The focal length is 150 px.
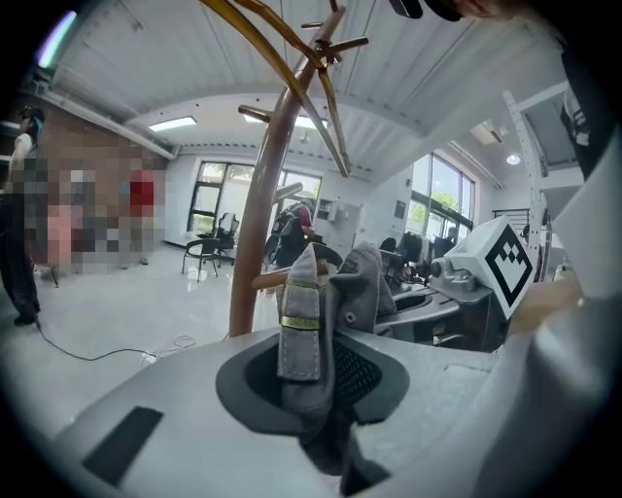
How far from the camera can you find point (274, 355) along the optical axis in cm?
7.2

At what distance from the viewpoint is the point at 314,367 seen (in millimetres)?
69

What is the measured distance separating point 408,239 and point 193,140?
6190mm

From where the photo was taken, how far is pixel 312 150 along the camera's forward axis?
2.922 meters

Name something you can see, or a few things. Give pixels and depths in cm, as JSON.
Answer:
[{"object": "back strap", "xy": [299, 331], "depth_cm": 7.9}]

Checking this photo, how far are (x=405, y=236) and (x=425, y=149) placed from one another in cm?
222.7

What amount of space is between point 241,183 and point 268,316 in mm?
3454

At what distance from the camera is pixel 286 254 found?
2062 mm

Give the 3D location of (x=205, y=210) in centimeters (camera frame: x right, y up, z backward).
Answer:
(-293.0, 109.5, -351.8)

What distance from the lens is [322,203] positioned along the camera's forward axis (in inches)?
123.00

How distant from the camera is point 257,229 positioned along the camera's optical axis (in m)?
0.163

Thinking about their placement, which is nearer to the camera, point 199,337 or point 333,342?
point 333,342

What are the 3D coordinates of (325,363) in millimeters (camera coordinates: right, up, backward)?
(9, -70, -77)

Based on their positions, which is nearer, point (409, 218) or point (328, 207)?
point (328, 207)

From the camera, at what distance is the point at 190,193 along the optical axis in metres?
3.152

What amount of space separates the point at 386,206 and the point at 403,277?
179.9cm

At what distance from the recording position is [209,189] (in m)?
3.454

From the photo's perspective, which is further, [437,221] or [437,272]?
[437,221]
